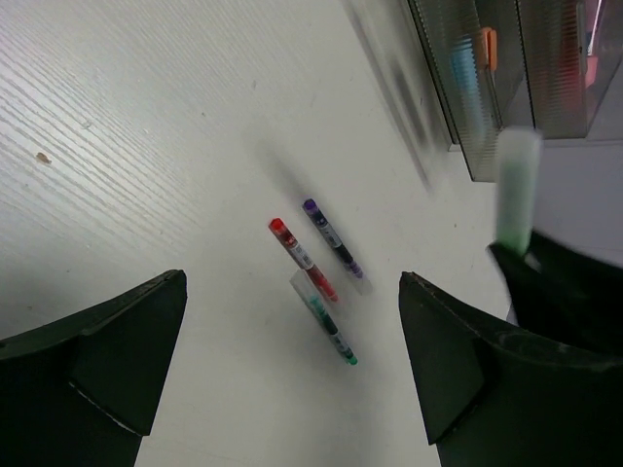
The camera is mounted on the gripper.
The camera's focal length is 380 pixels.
### What is the range offset of the spot at pixel (x=600, y=163) behind the spot at pixel (x=448, y=47)? (Unit: centimetres) Digits only.
29.6

### Check whether the distance from the camera to the spot at pixel (x=503, y=307) is below 200 centimeters. Return a boolean.
true

### How far is the spot at pixel (x=600, y=77) from me, looking through this camera? (Unit: centimetres) Digits only.
45.1

### How far off is the spot at pixel (x=567, y=199) from whoever took this picture? (Unit: centimetres) Digits only.
75.8

### What's the camera's distance to the spot at pixel (x=56, y=197)? (Unit: centimetres) Digits only.
20.3

